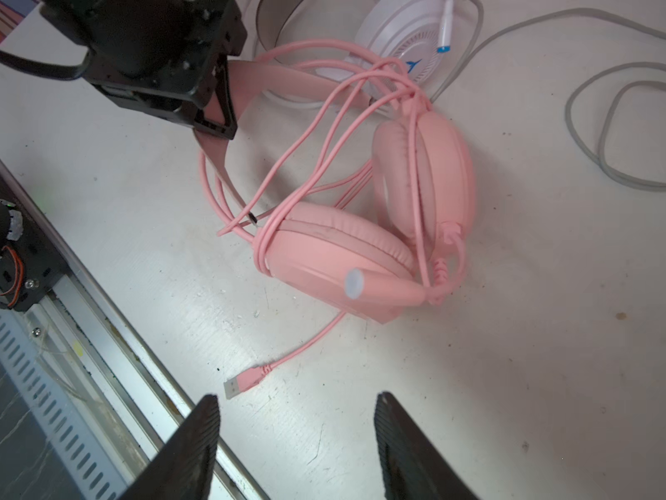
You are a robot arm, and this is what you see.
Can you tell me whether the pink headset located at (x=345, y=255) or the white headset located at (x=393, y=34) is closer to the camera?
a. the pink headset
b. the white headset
a
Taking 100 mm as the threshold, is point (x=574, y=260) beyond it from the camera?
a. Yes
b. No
a
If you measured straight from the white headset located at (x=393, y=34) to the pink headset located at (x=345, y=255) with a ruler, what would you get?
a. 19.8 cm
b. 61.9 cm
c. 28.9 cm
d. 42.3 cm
a
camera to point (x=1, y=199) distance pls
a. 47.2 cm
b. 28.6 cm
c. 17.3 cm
b
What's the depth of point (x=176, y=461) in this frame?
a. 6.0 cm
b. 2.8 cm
a
